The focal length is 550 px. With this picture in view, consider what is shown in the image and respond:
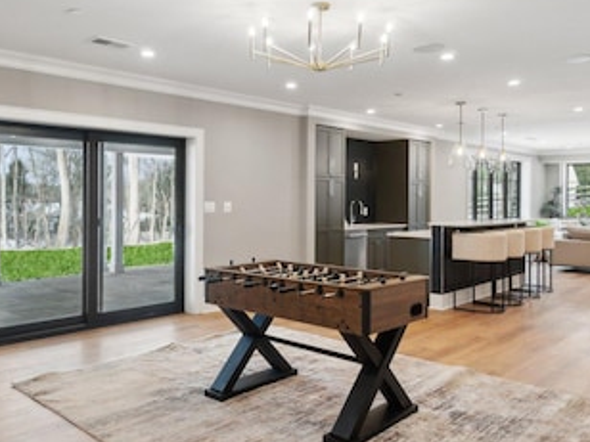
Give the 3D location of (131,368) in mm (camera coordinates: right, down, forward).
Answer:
(-1283, 1139, 4272)

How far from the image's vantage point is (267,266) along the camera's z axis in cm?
413

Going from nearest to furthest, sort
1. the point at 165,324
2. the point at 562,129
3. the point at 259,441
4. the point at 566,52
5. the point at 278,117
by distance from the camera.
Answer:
the point at 259,441 < the point at 566,52 < the point at 165,324 < the point at 278,117 < the point at 562,129

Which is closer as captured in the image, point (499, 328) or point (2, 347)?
point (2, 347)

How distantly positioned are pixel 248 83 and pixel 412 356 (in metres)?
3.24

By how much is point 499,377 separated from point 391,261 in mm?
3328

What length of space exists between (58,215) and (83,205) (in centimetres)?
26

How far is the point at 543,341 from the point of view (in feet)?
17.7

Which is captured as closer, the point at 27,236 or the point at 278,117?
the point at 27,236

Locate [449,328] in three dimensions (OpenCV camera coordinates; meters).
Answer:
(1.57, 1.10, 5.89)

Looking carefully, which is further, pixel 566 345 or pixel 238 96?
pixel 238 96

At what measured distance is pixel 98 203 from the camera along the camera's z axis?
547 centimetres

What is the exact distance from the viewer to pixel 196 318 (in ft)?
20.0

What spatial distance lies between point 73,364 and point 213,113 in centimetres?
318

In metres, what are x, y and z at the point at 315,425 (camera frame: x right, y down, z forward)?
(0.11, 1.19, 3.31)

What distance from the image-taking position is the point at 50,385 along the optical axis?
151 inches

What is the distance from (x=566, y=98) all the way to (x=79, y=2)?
600 centimetres

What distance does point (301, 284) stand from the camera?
10.7 feet

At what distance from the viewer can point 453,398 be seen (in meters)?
3.81

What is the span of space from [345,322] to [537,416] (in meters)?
1.48

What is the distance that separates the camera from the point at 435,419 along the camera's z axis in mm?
3455

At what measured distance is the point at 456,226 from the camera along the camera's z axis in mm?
6838

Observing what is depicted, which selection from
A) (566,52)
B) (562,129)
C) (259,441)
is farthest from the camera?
(562,129)
